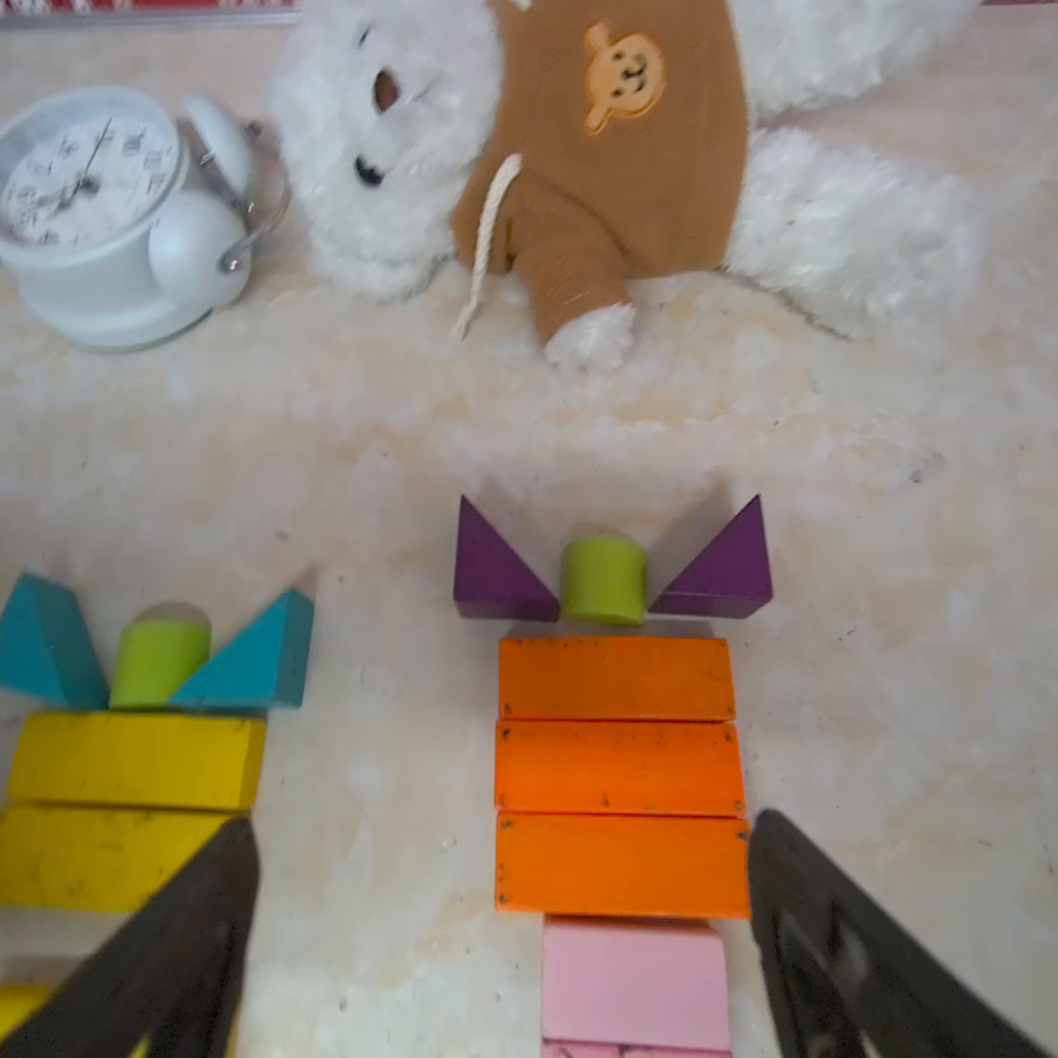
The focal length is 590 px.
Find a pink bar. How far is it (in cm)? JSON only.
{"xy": [635, 979], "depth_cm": 19.3}
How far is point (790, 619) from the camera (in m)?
0.25
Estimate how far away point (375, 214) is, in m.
0.27
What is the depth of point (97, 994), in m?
0.07
